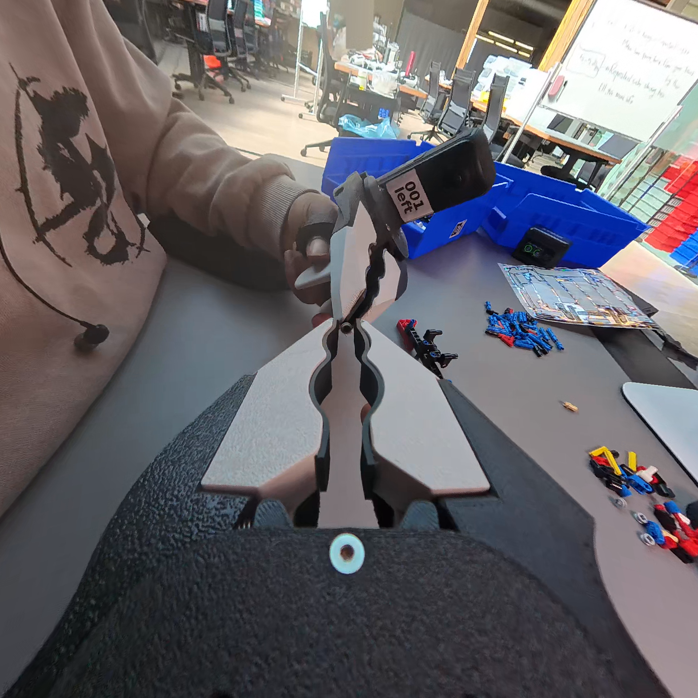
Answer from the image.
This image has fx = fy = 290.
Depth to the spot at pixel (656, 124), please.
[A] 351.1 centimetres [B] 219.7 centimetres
B
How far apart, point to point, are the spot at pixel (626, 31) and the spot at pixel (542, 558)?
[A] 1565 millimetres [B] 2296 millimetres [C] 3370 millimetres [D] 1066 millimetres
C
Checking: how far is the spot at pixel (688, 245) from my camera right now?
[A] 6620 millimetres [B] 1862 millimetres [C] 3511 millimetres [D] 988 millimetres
C
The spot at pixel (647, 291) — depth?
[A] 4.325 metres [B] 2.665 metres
B
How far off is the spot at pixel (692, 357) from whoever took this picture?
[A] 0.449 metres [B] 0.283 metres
A
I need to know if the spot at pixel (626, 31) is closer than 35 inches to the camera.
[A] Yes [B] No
B
